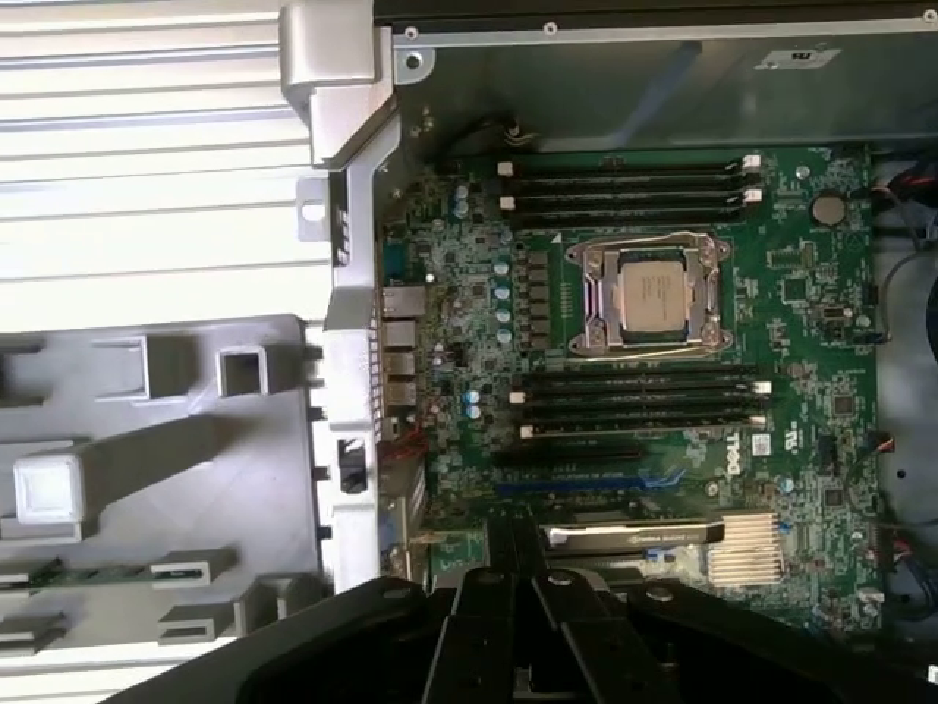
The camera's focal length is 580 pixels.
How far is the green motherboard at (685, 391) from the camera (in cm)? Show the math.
True size ~ 28.5 cm
Endpoints: (416, 394), (875, 390)
Size in pixels = sqrt((875 - 416)**2 + (394 - 390)**2) = 459 px
Distance = focal length * true size / size in pixels = 580 * 28.5 / 459 = 36.0 cm
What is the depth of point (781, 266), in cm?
35.5
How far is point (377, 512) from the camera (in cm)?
20.9
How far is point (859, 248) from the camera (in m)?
0.35
